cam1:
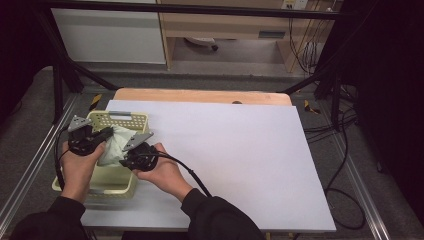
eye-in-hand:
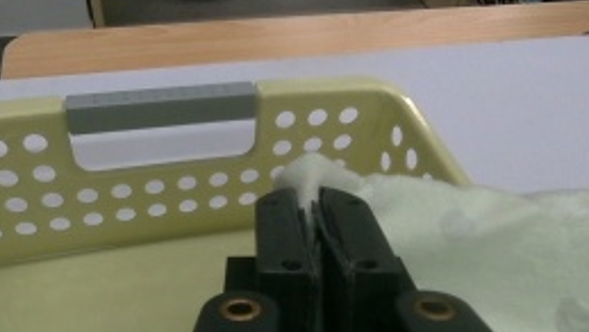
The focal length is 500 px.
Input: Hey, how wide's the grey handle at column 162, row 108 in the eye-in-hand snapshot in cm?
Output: 1.5 cm
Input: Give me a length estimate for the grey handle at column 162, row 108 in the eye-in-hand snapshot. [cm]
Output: 7.7 cm
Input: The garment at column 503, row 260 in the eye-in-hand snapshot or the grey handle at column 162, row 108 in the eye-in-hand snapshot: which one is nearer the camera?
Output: the garment
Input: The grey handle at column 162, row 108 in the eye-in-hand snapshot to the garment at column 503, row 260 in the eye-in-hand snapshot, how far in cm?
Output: 14.6 cm
